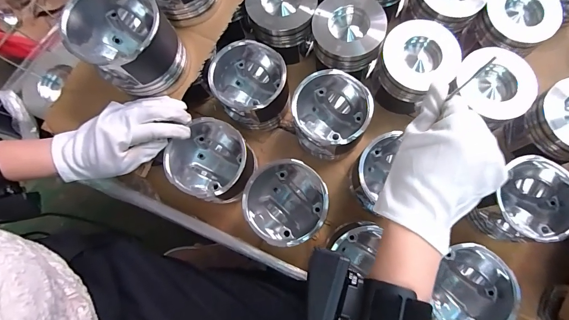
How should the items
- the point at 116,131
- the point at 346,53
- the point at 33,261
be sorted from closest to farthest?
the point at 33,261 < the point at 116,131 < the point at 346,53

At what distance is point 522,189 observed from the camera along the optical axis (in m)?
0.415

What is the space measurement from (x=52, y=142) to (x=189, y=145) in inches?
6.39

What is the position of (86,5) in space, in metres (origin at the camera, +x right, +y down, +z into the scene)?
(-0.233, -0.183, 0.384)

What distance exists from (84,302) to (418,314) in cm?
32.6

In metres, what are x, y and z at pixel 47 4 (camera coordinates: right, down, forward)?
(-0.713, -0.470, 0.991)

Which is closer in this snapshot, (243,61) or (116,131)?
(116,131)

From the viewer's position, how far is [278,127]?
1.742 feet

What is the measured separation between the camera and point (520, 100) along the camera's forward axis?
0.402 meters

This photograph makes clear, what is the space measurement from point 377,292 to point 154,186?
1.358 ft

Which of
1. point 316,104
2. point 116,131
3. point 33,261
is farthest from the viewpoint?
point 316,104

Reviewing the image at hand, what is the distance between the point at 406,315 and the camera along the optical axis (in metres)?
0.199

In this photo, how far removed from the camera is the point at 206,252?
72.2 centimetres

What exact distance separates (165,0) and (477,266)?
54.3 cm

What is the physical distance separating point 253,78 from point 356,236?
0.987 ft

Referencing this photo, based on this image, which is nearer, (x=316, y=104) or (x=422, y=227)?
(x=422, y=227)

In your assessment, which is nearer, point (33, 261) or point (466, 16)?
point (33, 261)

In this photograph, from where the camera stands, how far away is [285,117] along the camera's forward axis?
0.536m

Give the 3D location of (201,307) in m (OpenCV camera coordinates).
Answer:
(-0.107, 0.193, 0.401)

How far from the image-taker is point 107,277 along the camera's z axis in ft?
1.310

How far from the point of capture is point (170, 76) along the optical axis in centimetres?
43.7

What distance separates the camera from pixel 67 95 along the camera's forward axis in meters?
0.472
